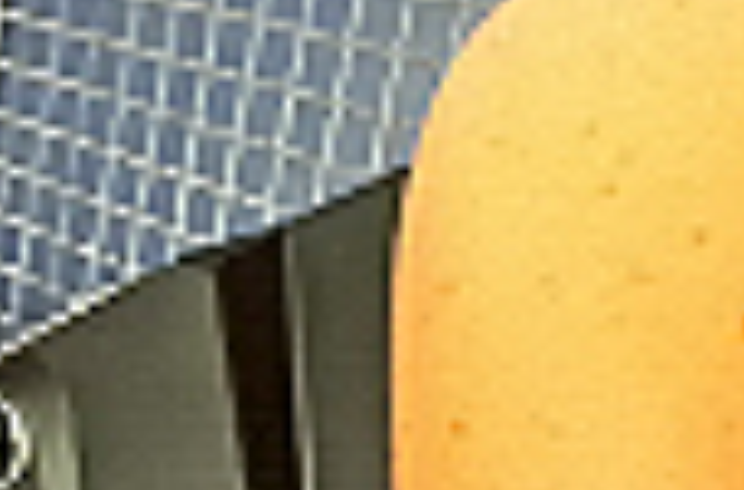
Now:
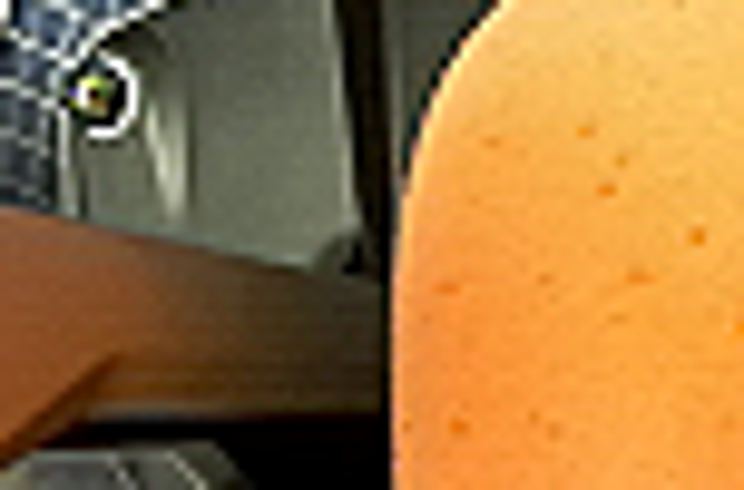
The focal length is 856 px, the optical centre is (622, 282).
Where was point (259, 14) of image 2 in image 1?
[144, 344]
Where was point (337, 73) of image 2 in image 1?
[228, 417]
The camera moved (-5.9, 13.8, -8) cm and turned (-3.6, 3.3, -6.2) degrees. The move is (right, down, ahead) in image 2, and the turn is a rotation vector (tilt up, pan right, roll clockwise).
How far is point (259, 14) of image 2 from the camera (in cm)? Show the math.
Same point in image 1: (144, 344)
Lens distortion: small
Without the rotation = (144, 344) rotated by (3.6, -3.3, 6.2) degrees = (76, 235)
Parallax in y = 235 - 14 = 221 px
Pixels from centre = 235 - 282 = -47 px
Depth = (focal length * move down - pixels from centre * move ahead) / parallax = (856 * 13.8 - (-47) * (-8)) / 221 = (11812.8 - 376) / 221 = 11436.8 / 221 = 51.8 cm
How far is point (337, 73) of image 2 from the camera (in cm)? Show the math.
Same point in image 1: (228, 417)
Lens distortion: small
Without the rotation = (228, 417) rotated by (3.6, -3.3, 6.2) degrees = (160, 319)
Parallax in y = 319 - 73 = 246 px
Pixels from centre = 319 - 282 = 37 px
Depth = (focal length * move down - pixels from centre * move ahead) / parallax = (856 * 13.8 - 37 * (-8)) / 246 = (11812.8 - (-296)) / 246 = 12108.8 / 246 = 49.2 cm
